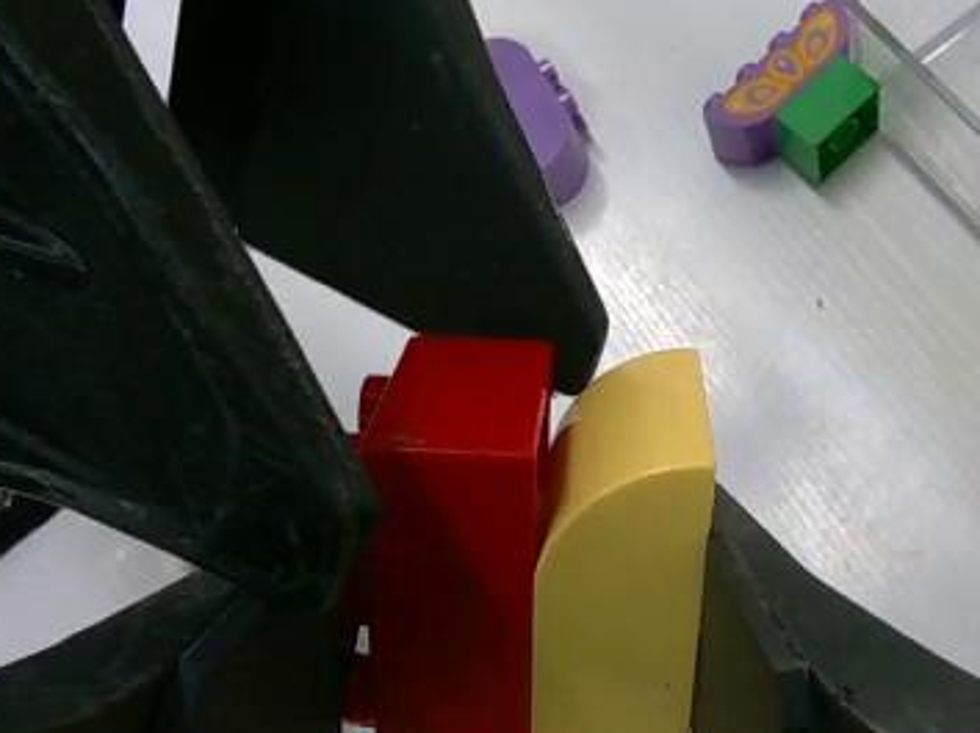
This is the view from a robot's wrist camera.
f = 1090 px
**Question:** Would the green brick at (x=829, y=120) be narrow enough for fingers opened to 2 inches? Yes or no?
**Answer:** Yes

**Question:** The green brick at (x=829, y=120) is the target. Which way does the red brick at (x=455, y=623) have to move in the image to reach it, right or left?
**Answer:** right

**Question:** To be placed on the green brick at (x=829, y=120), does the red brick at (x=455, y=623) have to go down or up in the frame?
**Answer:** up

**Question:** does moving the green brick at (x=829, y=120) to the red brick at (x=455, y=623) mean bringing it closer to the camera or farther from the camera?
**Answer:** closer

